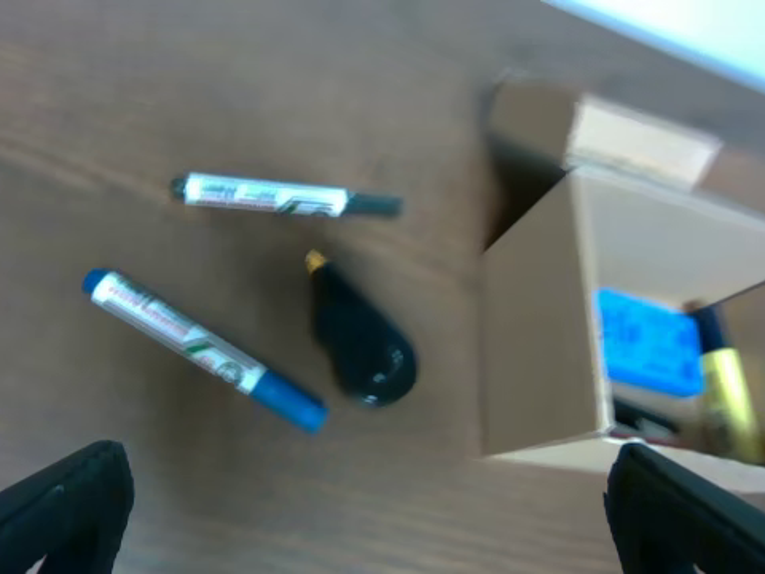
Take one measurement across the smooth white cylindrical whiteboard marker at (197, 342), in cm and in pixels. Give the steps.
Actual size ≈ 13.9 cm
Endpoints: (86, 276), (324, 418)
Apparent size = √((324 − 86)² + (418 − 276)²) = 277 px
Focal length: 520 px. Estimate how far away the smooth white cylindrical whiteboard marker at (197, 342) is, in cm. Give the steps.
Distance = focal length × actual size ÷ apparent size = 520 × 13.9 ÷ 277 = 26.1 cm
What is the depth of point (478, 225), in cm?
36.3
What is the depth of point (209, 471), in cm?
25.2
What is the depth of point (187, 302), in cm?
28.1
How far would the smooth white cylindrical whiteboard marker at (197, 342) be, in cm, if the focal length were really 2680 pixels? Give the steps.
Distance = focal length × actual size ÷ apparent size = 2680 × 13.9 ÷ 277 = 134.5 cm
